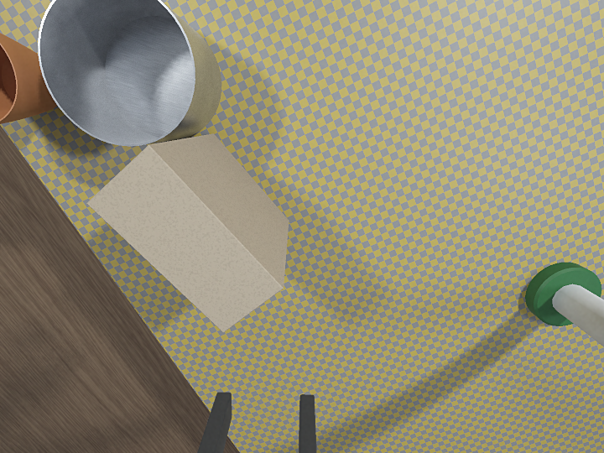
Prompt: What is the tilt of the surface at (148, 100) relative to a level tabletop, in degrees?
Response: 0 deg

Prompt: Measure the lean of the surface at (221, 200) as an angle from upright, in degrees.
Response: 0 deg

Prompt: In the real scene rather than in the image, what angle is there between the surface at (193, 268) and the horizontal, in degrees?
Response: 0 deg

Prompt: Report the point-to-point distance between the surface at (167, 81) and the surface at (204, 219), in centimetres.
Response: 21.6 centimetres

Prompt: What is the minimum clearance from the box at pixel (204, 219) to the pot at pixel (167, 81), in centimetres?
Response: 1.2 centimetres

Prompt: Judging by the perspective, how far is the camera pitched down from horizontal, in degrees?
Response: 72 deg

